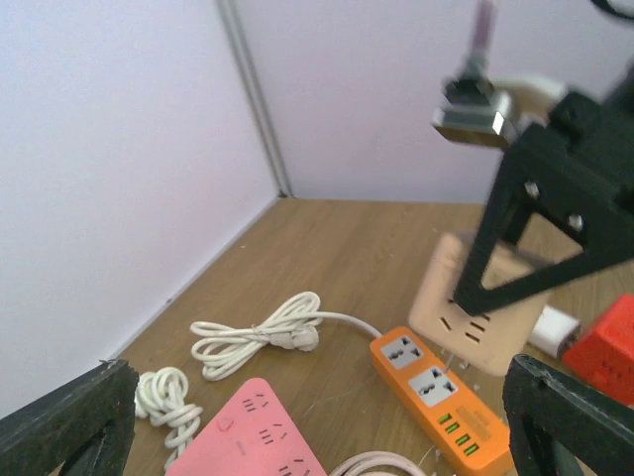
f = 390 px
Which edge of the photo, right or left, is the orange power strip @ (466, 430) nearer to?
right
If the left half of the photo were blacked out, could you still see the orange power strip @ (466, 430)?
yes
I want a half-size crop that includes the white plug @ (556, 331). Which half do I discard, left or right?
left
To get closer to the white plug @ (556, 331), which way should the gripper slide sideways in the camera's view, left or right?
right
